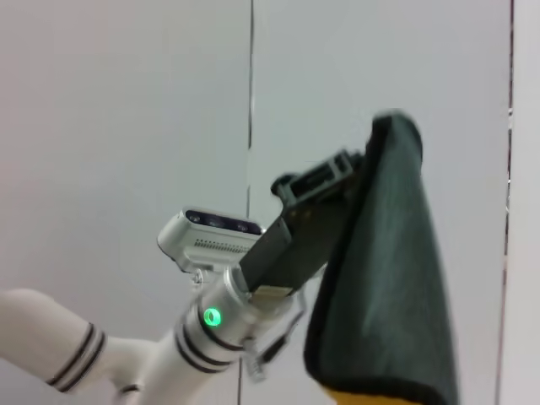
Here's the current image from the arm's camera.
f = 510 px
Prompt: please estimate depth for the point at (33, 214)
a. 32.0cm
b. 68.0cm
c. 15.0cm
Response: b

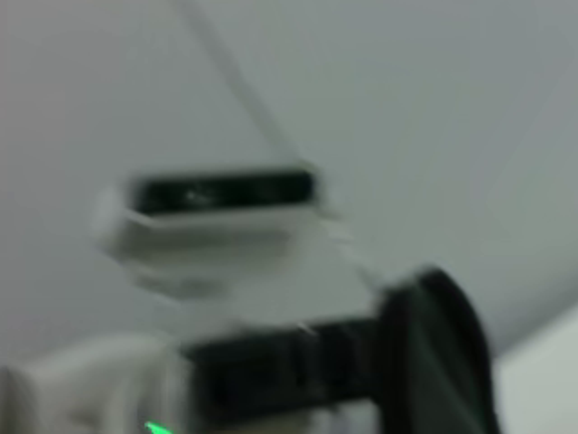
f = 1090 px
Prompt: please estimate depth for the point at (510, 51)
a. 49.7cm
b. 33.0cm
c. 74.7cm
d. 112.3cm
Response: c

